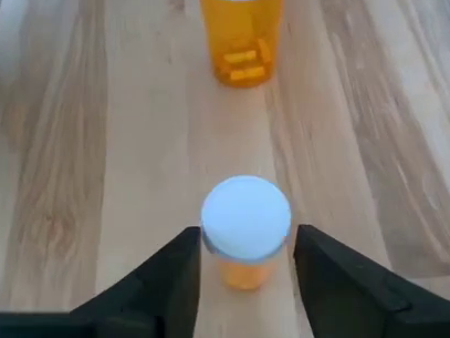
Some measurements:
Question: What width must the gripper clear to close on the white cap @ (247, 215), in inches? No need to be exact.
Answer: It's about 1 in across.

Question: Can you tell me whether the small orange medicine bottle @ (241, 1) or the white cap @ (247, 215) is closer to the camera?
Answer: Pretty sure it's the white cap.

Question: How far are the white cap @ (247, 215) and the small orange medicine bottle @ (241, 1) from each other, in inches? No need to be exact.
Answer: Best guess: 4 in.

